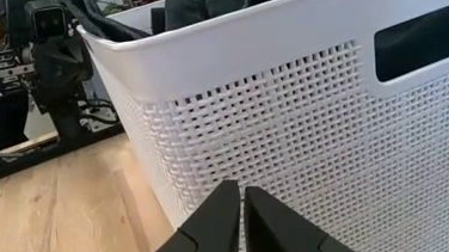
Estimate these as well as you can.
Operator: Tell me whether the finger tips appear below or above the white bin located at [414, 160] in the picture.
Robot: In the picture, the finger tips are below the white bin located at [414, 160].
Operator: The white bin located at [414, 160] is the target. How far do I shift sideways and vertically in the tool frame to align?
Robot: Go 10.6 centimeters to the right and 2.6 centimeters down.
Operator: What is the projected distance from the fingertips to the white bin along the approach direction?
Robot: About 10.0 centimeters along the axis.
